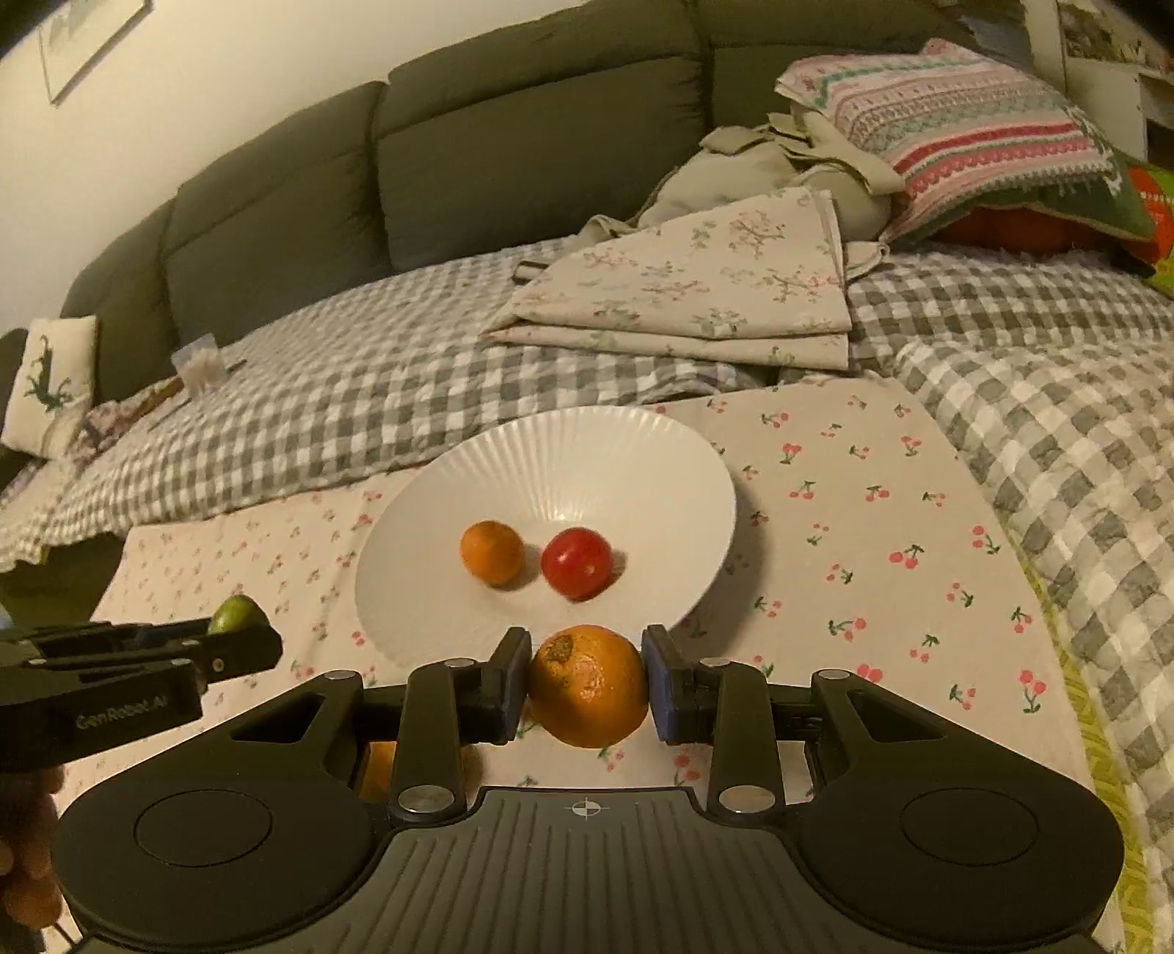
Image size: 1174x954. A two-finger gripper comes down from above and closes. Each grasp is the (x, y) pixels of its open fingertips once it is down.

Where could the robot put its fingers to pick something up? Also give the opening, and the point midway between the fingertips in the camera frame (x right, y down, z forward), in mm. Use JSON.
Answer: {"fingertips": [[458, 588], [538, 531]], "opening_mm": 56, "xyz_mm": [-52, 30, 311]}

